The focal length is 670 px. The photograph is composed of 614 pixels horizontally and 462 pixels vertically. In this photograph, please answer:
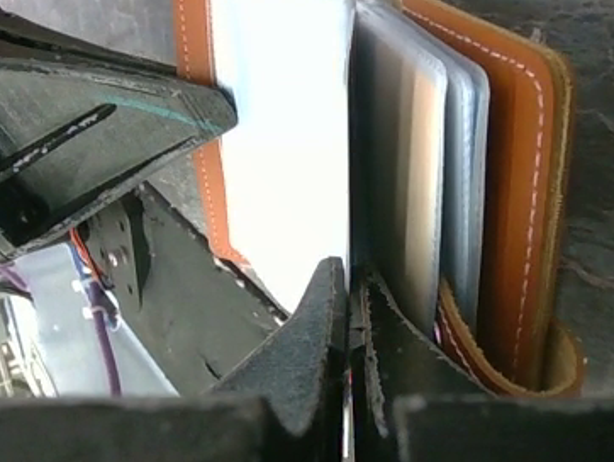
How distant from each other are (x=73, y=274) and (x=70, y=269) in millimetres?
11

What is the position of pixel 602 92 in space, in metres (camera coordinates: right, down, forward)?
(0.053, -0.025, 0.113)

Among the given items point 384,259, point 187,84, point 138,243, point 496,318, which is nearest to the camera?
point 496,318

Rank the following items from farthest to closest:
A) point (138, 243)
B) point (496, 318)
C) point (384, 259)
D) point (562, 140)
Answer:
point (138, 243)
point (384, 259)
point (496, 318)
point (562, 140)

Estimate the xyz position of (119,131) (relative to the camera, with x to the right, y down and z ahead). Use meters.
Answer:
(-0.056, -0.030, 0.203)

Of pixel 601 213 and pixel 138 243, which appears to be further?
pixel 138 243

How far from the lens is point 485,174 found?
4.36 inches

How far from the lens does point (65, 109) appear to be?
197 mm

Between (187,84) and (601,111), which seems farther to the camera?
(187,84)

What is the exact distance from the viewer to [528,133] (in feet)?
0.323

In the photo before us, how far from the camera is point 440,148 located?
107mm

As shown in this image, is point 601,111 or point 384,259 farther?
point 384,259

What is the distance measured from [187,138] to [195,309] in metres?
0.128

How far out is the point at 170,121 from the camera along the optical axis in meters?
0.201

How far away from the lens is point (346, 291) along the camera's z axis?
124 millimetres

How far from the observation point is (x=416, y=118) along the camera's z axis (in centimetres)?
11.5

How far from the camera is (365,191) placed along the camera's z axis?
0.477 ft

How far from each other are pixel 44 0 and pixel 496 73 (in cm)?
34.8

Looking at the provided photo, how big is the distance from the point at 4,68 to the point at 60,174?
3.6cm

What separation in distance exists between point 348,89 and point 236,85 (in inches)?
2.60

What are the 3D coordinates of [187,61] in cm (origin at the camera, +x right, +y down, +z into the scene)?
(-3.7, -5.3, 21.0)

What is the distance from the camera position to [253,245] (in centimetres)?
22.0
